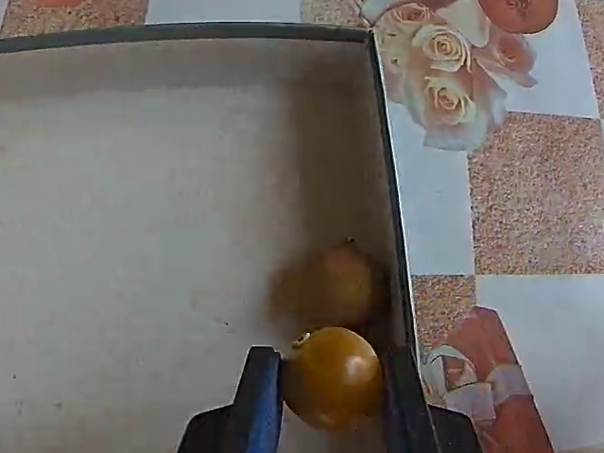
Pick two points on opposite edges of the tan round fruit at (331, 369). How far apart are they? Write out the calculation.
Actual span ≈ 2.2 cm
Edges: (331, 327), (331, 430)
Apparent span = 430 - 327 = 103 px
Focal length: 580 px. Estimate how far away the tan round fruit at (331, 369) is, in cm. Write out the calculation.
Depth = focal length · actual span / apparent span = 580 · 2.2 / 103 = 12.4 cm
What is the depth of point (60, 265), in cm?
18.4
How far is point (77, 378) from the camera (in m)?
0.174
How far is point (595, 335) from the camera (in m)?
0.204
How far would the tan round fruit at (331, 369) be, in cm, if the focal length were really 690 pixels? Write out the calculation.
Depth = focal length · actual span / apparent span = 690 · 2.2 / 103 = 14.7 cm
